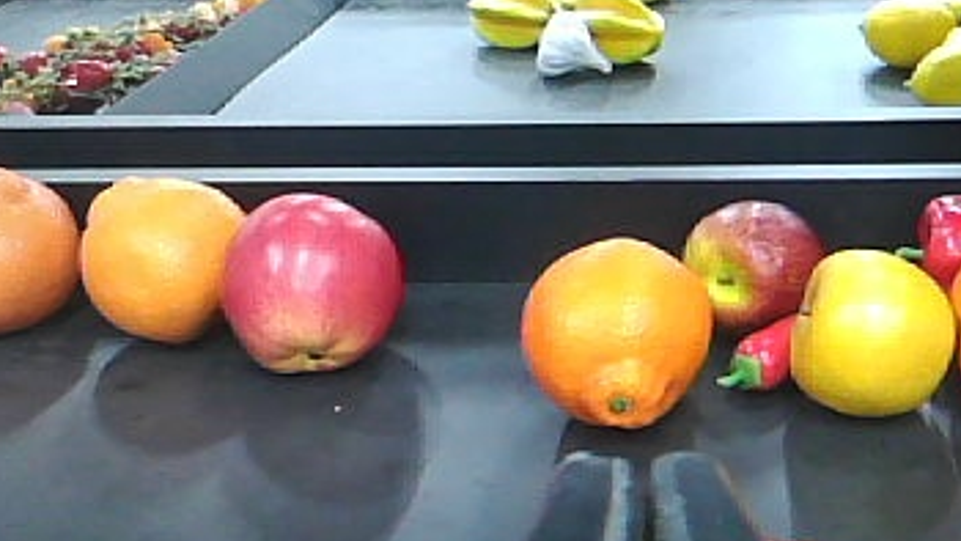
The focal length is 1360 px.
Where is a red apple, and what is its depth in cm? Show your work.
Pixel: (317, 267)
Edges: (223, 282), (402, 282)
Apparent size = 402 - 223 = 179 px
Actual size ≈ 9.3 cm
Distance = focal length * actual size / apparent size = 1360 * 9.3 / 179 = 70.7 cm
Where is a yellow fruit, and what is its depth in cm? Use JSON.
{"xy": [512, 12], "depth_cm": 132.9}
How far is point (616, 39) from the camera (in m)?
1.262
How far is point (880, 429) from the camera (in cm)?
67.5
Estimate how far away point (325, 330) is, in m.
0.721
